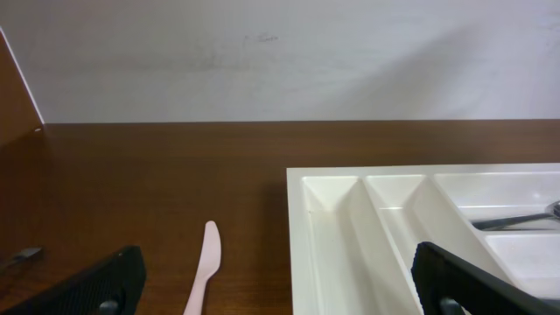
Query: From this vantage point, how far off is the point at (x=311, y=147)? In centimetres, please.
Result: About 51.3 centimetres
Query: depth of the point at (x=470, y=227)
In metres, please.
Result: About 0.271 metres
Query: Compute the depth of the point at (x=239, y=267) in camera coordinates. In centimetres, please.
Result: About 29.2 centimetres
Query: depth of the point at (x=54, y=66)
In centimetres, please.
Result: About 56.5 centimetres
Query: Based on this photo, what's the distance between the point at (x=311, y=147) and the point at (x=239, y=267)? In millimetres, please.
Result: About 274 millimetres
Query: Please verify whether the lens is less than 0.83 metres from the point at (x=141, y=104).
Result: Yep
